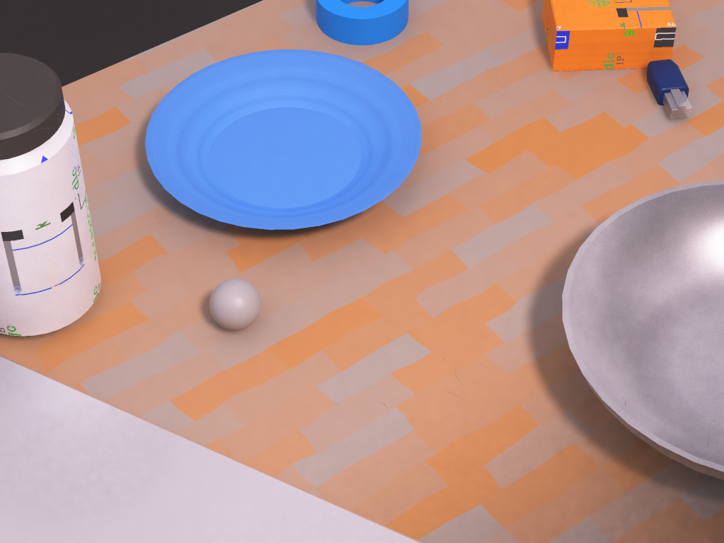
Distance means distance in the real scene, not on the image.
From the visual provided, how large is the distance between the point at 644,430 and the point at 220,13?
1595 mm

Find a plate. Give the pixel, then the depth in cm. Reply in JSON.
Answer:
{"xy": [283, 139], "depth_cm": 87.5}

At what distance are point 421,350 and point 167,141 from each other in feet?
0.628

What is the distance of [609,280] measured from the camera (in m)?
0.772

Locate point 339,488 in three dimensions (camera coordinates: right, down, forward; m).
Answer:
(-0.010, 0.097, 0.713)

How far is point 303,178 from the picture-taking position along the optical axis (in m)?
0.852

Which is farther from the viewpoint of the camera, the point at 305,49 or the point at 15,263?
the point at 305,49

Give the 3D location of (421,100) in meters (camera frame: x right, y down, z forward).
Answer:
(0.034, -0.097, 0.904)

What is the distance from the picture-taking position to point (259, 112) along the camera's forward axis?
2.924 feet

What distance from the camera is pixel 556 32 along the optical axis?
2.964 feet

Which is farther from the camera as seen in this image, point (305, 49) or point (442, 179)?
point (305, 49)

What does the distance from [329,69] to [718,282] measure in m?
0.252

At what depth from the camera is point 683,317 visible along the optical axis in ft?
2.557

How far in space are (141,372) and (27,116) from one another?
0.458 ft

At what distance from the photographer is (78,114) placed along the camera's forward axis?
897 millimetres

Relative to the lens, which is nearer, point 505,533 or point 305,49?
point 505,533

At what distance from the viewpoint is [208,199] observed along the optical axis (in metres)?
0.828

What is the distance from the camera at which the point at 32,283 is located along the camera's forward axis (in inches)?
29.39

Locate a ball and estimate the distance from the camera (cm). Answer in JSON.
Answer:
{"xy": [235, 304], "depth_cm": 76.3}
